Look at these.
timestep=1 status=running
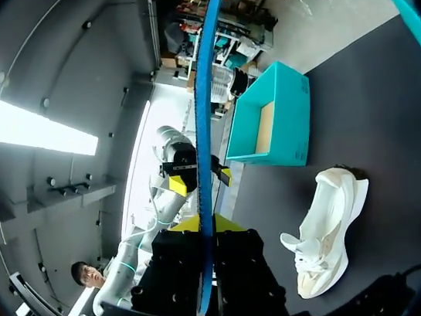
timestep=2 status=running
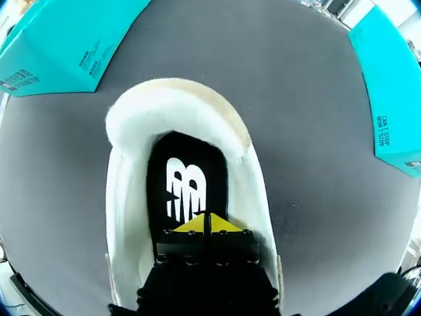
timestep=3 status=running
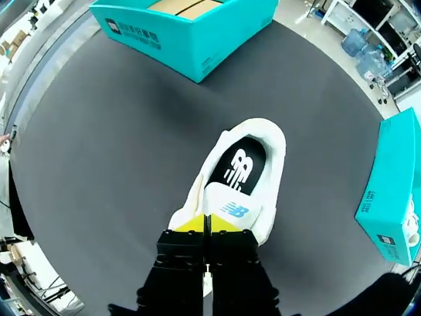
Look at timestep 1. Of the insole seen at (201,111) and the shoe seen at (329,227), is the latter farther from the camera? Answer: Yes.
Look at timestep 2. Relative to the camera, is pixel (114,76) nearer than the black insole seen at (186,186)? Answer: No.
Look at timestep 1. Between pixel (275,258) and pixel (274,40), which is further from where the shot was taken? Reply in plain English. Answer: Out of pixel (274,40) and pixel (275,258), the one further from the camera is pixel (274,40).
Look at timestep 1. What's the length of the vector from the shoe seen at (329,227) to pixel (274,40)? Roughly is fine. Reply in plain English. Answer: As the crow flies, the shoe seen at (329,227) to pixel (274,40) is 11 feet.
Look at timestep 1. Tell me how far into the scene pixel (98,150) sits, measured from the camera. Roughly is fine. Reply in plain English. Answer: Measured from the camera, pixel (98,150) is 12 feet away.
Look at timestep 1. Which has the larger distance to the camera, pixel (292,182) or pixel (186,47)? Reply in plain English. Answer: Given pixel (292,182) and pixel (186,47), the farther one from the lens is pixel (186,47).
